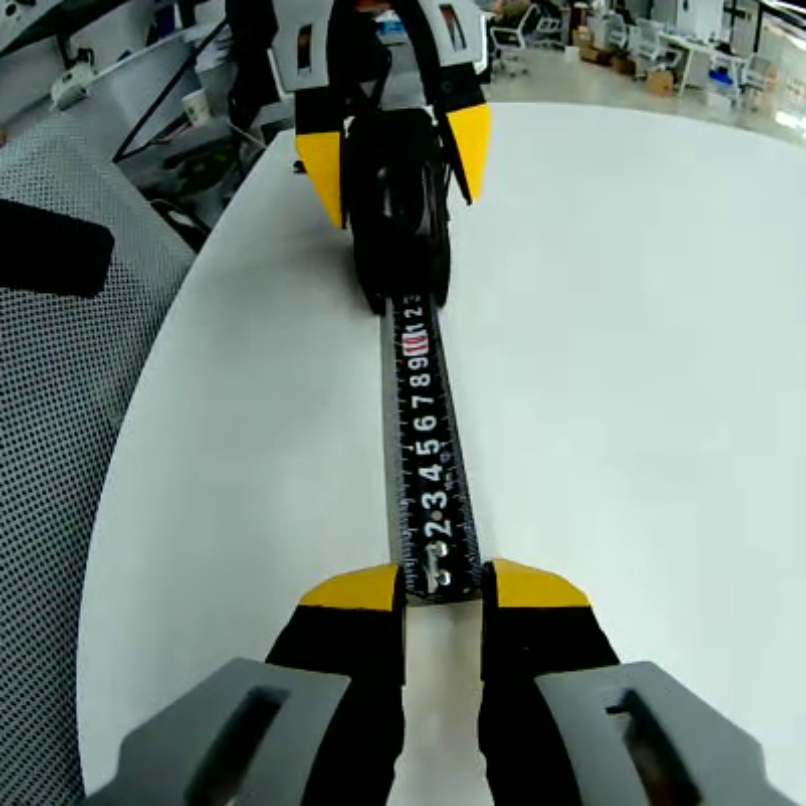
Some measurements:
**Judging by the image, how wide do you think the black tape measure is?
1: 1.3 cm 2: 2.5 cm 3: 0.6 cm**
2

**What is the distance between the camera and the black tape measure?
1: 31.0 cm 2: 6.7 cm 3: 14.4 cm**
3

